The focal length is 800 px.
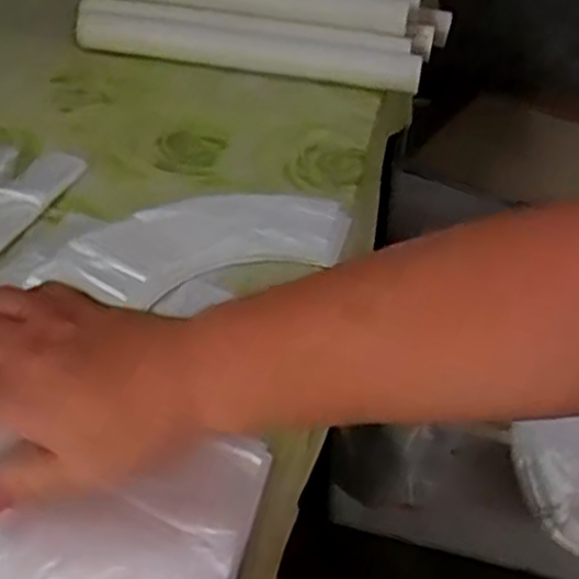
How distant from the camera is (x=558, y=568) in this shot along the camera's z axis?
3.592 feet

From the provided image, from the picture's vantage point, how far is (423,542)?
1.158 meters

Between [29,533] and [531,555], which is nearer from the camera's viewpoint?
[29,533]

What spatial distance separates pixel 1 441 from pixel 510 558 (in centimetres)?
88.7

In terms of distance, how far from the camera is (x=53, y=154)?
0.704 metres

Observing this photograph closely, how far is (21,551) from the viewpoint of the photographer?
0.405m

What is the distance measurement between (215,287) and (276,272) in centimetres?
4.7

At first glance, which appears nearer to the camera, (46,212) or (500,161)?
(46,212)

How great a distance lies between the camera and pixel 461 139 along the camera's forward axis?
1.410 meters

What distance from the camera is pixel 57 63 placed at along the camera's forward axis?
82.6 centimetres

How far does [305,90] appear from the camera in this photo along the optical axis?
0.824 m

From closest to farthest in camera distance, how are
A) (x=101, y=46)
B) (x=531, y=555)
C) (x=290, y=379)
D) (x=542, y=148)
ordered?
(x=290, y=379) → (x=101, y=46) → (x=531, y=555) → (x=542, y=148)

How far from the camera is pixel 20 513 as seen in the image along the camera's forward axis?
0.414 m

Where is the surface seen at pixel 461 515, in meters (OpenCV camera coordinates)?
(0.233, 0.307, 1.083)

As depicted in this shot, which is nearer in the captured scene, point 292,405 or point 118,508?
point 292,405

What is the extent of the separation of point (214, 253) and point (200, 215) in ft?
0.133

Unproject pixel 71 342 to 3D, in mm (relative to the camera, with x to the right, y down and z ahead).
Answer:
(-103, 25, 392)

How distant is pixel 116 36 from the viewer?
0.856 metres

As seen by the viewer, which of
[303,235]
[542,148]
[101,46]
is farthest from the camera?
[542,148]

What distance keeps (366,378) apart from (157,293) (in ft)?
0.856

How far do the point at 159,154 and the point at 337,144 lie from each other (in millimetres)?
168

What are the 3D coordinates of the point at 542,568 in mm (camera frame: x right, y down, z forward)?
(353, 389, 1108)

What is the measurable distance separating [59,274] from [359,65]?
1.371 ft
